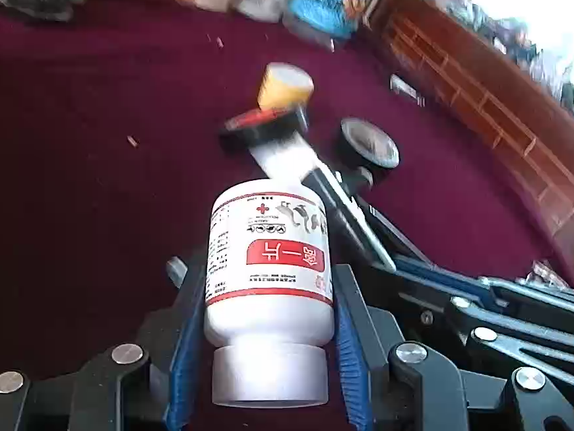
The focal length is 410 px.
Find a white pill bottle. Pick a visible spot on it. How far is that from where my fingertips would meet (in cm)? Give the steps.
Where the fingertips would meet: at (266, 277), depth ≈ 13.1 cm
White pill bottle: at (271, 319), depth ≈ 9.0 cm
Ahead = object depth - fingertip depth = 9.0 - 13.1 = -4.1 cm
Right of the fingertips ≈ 0.1 cm
Down from the fingertips ≈ -0.1 cm
Total distance = √(ahead² + right² + down²) = √((-4.1)² + 0.1² + (-0.1)²) = 4.1 cm
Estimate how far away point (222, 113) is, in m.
0.313
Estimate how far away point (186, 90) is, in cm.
31.8
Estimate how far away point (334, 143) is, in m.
0.345
